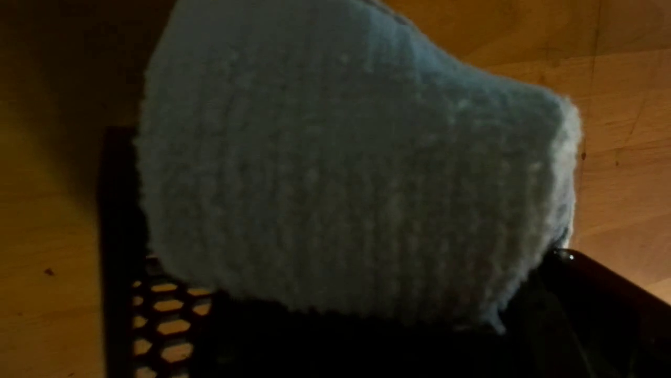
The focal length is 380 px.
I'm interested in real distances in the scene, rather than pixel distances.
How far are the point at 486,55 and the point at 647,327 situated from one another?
8.41 inches

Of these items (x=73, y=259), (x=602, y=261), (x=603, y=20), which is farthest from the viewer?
(x=602, y=261)

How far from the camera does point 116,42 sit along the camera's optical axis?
19.1cm

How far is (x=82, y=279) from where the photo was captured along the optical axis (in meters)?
0.21

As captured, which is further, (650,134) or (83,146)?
(650,134)

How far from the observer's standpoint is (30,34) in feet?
0.59

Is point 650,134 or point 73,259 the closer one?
point 73,259

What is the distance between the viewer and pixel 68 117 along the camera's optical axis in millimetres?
193

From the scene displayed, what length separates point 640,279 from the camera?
391mm

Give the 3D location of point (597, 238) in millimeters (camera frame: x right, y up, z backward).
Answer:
(239, -43, -353)

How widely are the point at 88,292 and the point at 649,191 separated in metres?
0.46

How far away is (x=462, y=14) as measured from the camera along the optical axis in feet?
0.82

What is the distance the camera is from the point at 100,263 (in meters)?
0.21

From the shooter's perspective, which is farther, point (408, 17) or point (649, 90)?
point (649, 90)

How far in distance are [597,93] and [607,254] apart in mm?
157

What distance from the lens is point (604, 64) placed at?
30.1cm

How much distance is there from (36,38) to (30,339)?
0.16 metres

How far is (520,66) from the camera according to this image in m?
0.28

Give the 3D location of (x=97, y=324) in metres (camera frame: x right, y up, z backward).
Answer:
(-0.140, -0.077, -0.225)

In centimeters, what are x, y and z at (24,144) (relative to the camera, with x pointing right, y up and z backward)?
(-15.4, 2.3, -19.0)

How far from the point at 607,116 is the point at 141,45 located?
0.34 m

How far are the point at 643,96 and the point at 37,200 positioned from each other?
1.444 ft

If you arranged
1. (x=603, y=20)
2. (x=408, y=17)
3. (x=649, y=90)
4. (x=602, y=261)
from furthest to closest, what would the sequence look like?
1. (x=602, y=261)
2. (x=649, y=90)
3. (x=603, y=20)
4. (x=408, y=17)
